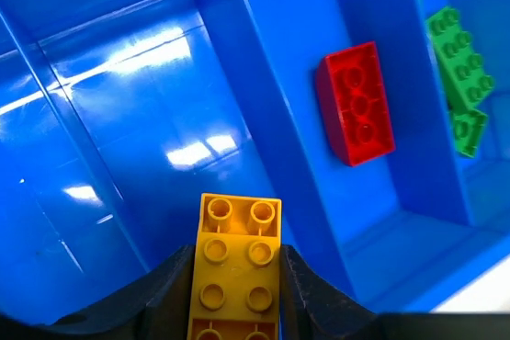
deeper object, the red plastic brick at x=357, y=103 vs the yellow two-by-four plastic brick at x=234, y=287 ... the red plastic brick
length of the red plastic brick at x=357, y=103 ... 6 centimeters
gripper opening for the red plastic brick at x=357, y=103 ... 4 centimeters
